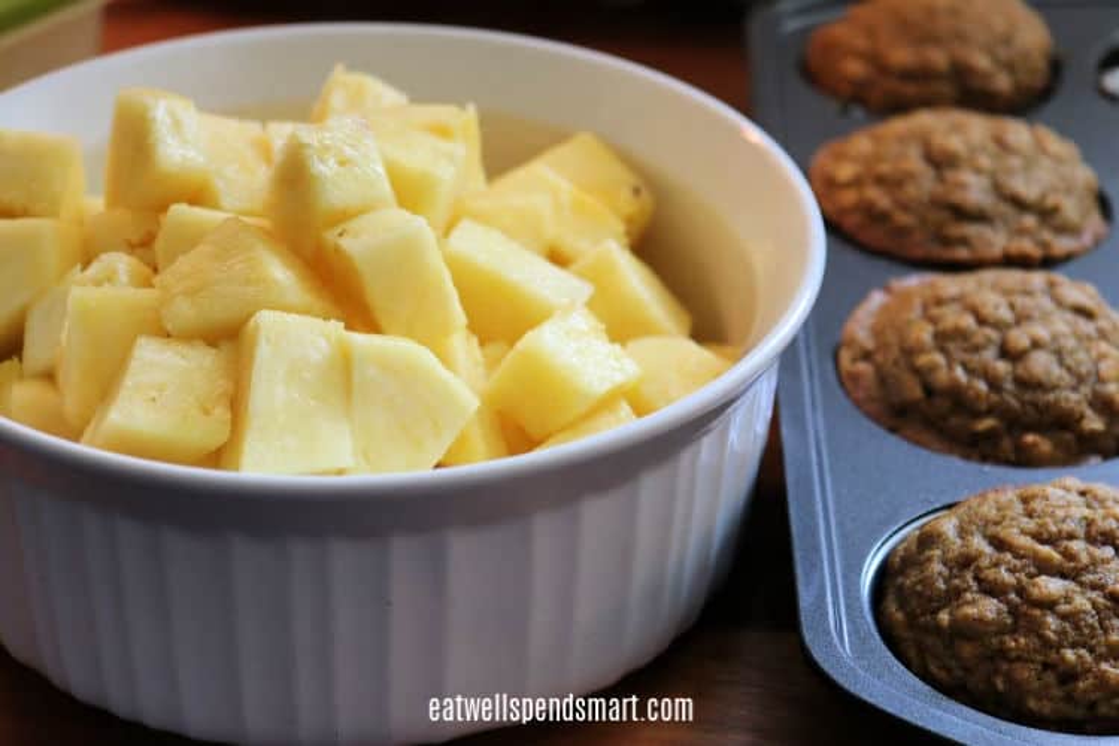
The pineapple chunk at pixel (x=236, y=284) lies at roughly 42cm from the camera.
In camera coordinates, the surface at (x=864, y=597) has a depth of 44cm.
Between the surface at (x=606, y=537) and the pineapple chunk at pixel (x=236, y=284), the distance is 9cm.
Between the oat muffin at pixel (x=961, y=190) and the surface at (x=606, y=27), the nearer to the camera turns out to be the oat muffin at pixel (x=961, y=190).
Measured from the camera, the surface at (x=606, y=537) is 41cm away.
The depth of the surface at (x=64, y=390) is 42cm.
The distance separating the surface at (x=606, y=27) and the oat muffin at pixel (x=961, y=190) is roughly 19cm.
